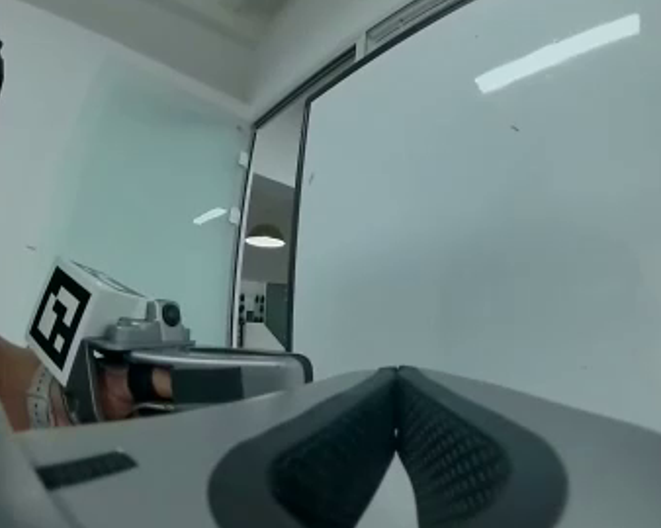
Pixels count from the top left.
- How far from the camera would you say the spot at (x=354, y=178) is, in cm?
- Roughly 45.2 centimeters from the viewpoint.
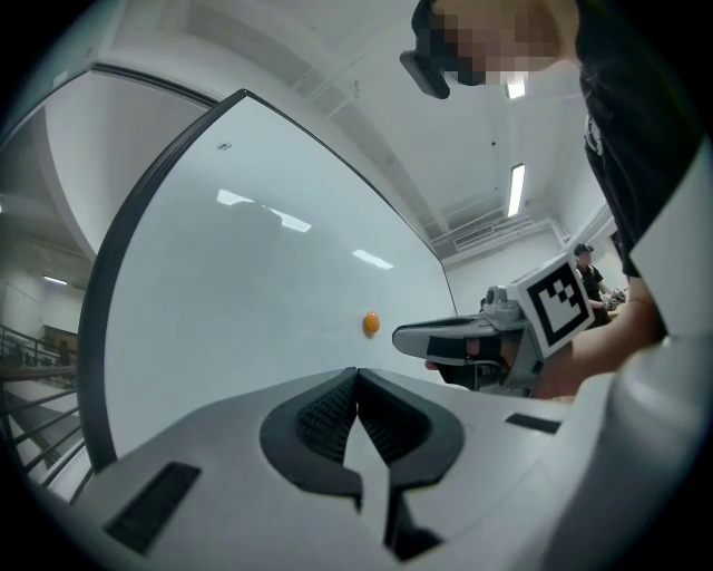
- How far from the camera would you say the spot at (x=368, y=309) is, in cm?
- Roughly 24.4 centimeters from the viewpoint.
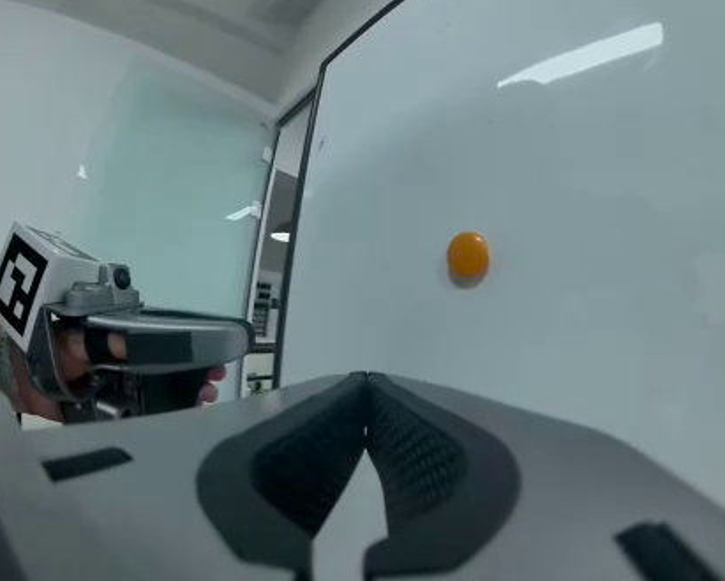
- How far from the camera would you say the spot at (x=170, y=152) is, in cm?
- Roughly 102.4 centimeters from the viewpoint.
